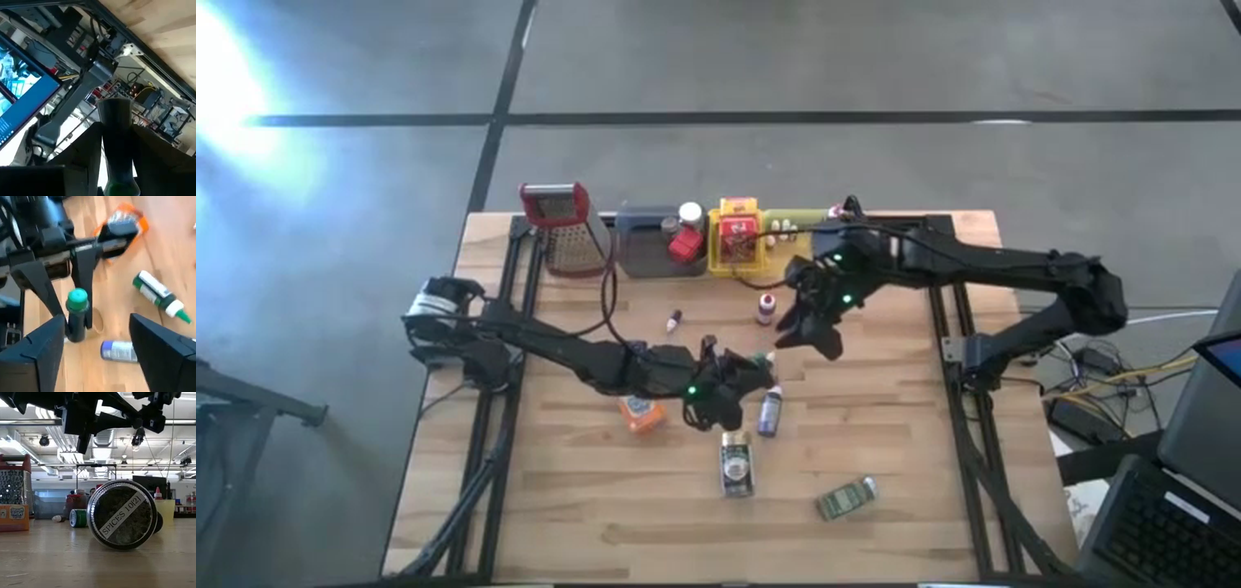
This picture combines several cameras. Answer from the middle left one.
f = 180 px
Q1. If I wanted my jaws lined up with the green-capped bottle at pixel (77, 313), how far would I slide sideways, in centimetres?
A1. It comes to 1.5 cm to the left.

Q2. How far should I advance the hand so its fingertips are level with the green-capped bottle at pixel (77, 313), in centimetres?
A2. Roughly 3.3 cm.

